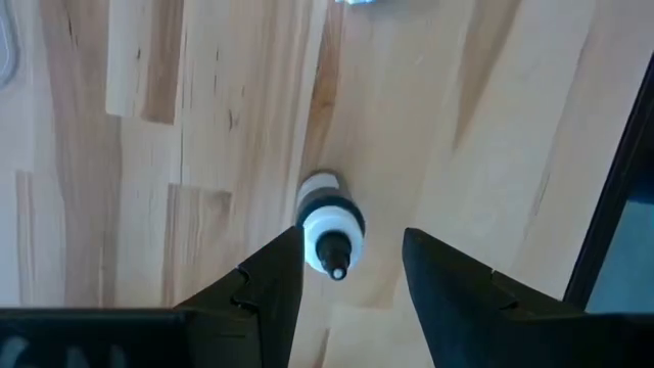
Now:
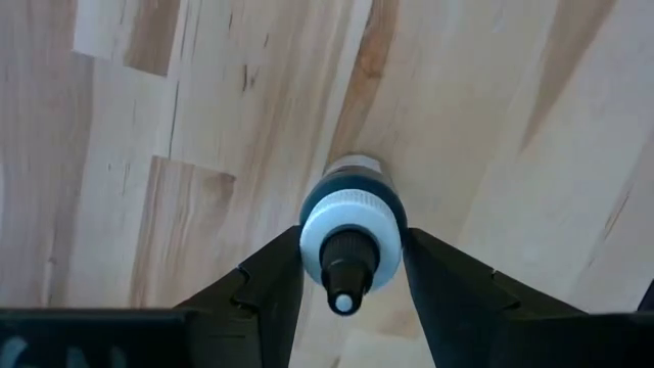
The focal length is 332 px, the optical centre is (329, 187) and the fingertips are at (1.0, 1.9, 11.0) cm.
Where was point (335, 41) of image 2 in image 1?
[294, 85]
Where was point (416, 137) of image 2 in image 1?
[366, 150]
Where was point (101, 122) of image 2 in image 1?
[129, 162]
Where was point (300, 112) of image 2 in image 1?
[274, 141]
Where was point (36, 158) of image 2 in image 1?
[86, 193]
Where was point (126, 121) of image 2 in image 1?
[147, 160]
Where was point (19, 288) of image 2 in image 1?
[81, 290]
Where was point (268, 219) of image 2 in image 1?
[259, 224]
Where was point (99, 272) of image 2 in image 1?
[138, 275]
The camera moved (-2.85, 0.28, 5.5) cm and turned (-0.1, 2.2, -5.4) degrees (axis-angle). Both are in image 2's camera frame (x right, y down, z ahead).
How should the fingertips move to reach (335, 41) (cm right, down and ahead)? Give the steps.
Same point in image 1: (294, 85)
Lens distortion: small
Without the rotation = (294, 85) rotated by (0.1, -2.2, 5.4) degrees = (291, 80)
Disparity in x = 291 − 335 = -44 px
Pixels from centre = 291 − 329 = -38 px
Depth = (focal length × move right − pixels from centre × move ahead) / disparity = (332 × (-2.85) − (-38) × 5.5) / (-44) = (-946.2 − (-209)) / (-44) = -737.2 / (-44) = 16.8 cm
Right of the camera = (x − centre x) × depth / focal length = (335 − 329) × 16.8 / 332 = 0.3 cm
Down from the camera = (y − centre y) × depth / focal length = (41 − 187) × 16.8 / 332 = -7.4 cm
Offset = (right, down, depth) − fingertips = (0.3, -7.4, 16.8) − (1.0, 1.9, 11.0) = (-0.7, -9.3, 5.8) cm
Between the fingers? no
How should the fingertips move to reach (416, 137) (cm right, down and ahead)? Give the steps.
Same point in image 1: (366, 150)
Lens distortion: small
Without the rotation = (366, 150) rotated by (0.1, -2.2, 5.4) degrees = (356, 153)
Disparity in x = 356 − 416 = -60 px
Pixels from centre = 356 − 329 = 27 px
Depth = (focal length × move right − pixels from centre × move ahead) / disparity = (332 × (-2.85) − 27 × 5.5) / (-60) = (-946.2 − 148.5) / (-60) = -1094.7 / (-60) = 18.2 cm
Right of the camera = (x − centre x) × depth / focal length = (416 − 329) × 18.2 / 332 = 4.8 cm
Down from the camera = (y − centre y) × depth / focal length = (137 − 187) × 18.2 / 332 = -2.7 cm
Offset = (right, down, depth) − fingertips = (4.8, -2.7, 18.2) − (1.0, 1.9, 11.0) = (3.8, -4.6, 7.2) cm
Between the fingers? no
